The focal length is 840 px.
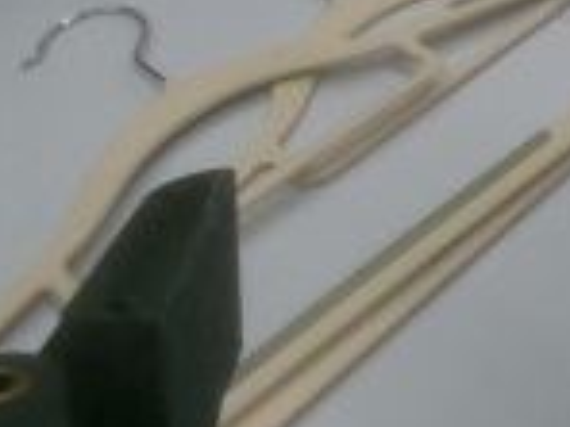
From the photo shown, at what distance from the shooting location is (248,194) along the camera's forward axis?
28.4cm

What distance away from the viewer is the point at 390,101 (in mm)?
297

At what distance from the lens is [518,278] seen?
247 millimetres

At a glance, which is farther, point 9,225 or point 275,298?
point 9,225

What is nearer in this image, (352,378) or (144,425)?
(144,425)

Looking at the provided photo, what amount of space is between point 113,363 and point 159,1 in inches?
12.44

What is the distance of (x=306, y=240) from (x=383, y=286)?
32 mm

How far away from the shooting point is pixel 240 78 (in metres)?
0.322

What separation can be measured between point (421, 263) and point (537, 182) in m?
0.049

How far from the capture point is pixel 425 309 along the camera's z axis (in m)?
0.246

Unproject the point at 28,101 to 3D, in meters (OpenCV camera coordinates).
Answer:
(-0.100, -0.044, 0.339)

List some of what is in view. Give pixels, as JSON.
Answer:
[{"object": "hangers", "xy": [398, 117]}]

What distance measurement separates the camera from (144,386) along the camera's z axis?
7.4 cm

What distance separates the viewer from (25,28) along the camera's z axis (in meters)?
0.372

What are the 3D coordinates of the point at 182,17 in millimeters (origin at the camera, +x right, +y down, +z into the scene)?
(-43, -84, 360)

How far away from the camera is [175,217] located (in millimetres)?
93

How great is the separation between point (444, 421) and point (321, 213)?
0.271 feet

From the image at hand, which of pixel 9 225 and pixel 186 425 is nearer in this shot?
pixel 186 425
